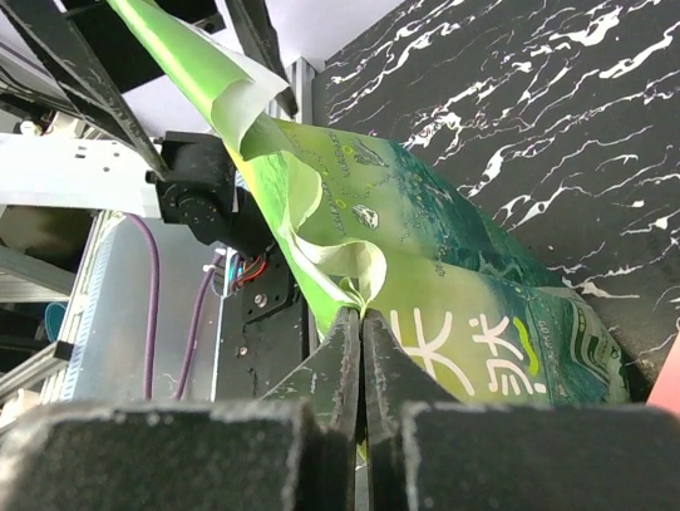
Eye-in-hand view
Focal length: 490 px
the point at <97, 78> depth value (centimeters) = 22.8
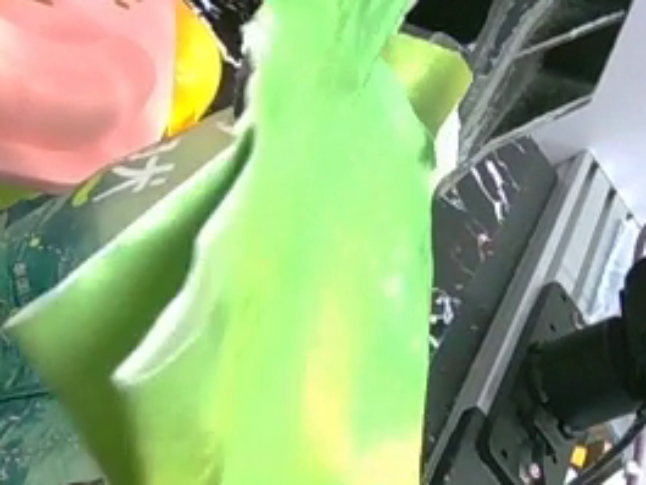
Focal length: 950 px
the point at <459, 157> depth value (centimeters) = 22.6
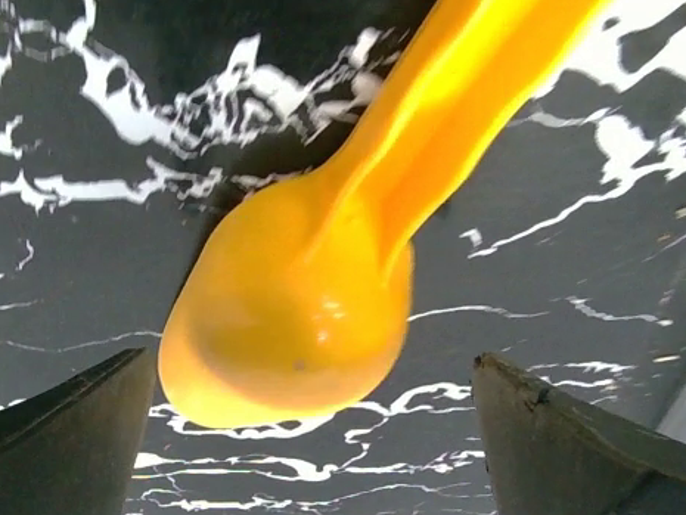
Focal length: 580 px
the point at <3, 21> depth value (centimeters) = 12.2
